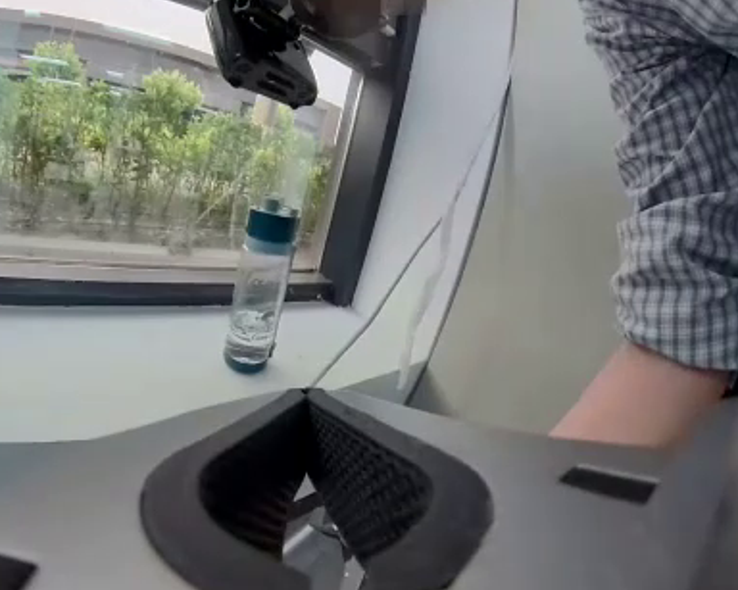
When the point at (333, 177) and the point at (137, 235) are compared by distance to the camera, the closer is the point at (137, 235).
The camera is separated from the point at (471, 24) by 470 mm.
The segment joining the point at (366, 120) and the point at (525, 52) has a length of 383 mm.
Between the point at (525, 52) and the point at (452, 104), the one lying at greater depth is the point at (452, 104).
